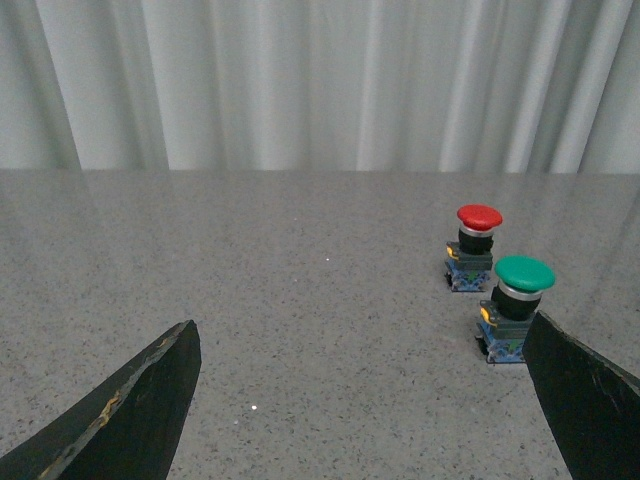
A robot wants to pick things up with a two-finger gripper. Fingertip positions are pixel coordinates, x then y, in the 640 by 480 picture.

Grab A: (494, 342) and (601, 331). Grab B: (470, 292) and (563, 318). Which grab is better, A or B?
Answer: B

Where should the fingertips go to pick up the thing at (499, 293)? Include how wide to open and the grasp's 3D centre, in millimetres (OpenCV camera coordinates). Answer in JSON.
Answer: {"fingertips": [[472, 291], [561, 318]], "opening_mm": 60, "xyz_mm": [139, 42, 283]}

